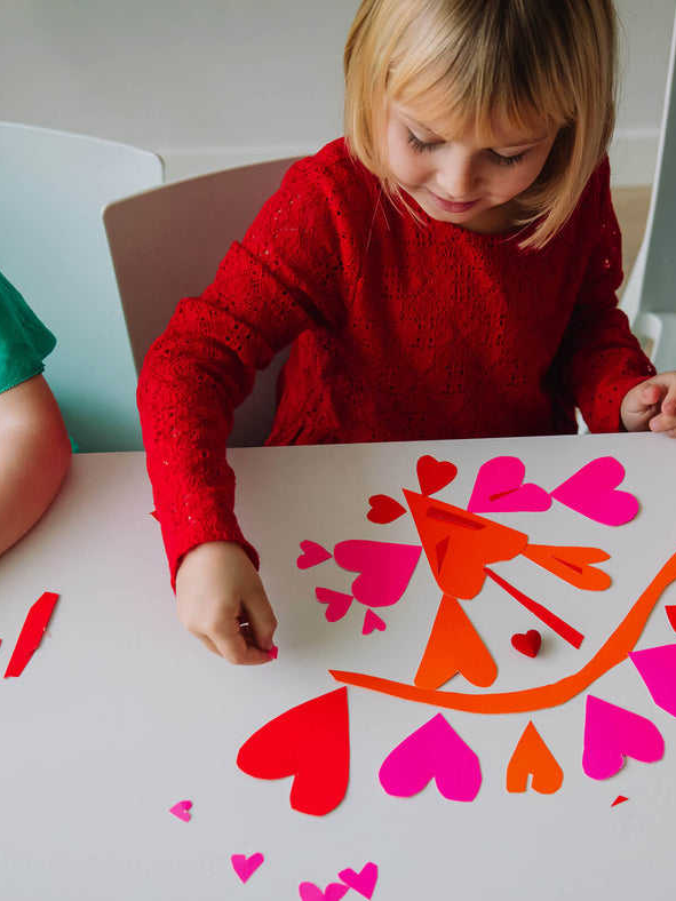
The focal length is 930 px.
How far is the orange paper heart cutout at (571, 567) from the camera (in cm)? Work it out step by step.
Endpoints: (521, 554), (607, 559)
Real size ≈ 6.9 cm
Size in the image = sqrt((607 - 521)^2 + (559 - 554)^2) = 86 px
Depth = focal length * real size / size in the image = 930 * 6.9 / 86 = 74.6 cm
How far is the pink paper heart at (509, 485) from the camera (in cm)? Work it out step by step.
Endpoints: (468, 502), (552, 500)
Real size ≈ 7.1 cm
Size in the image = sqrt((552 - 468)^2 + (502 - 500)^2) = 84 px
Depth = focal length * real size / size in the image = 930 * 7.1 / 84 = 78.6 cm
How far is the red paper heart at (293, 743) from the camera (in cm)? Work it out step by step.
Endpoints: (321, 695), (320, 816)
Real size ≈ 8.0 cm
Size in the image = sqrt((321 - 320)^2 + (816 - 695)^2) = 121 px
Depth = focal length * real size / size in the image = 930 * 8.0 / 121 = 61.5 cm
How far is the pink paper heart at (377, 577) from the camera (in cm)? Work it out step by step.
Endpoints: (333, 555), (420, 555)
Real size ≈ 6.8 cm
Size in the image = 420 - 333 = 87 px
Depth = focal length * real size / size in the image = 930 * 6.8 / 87 = 72.7 cm
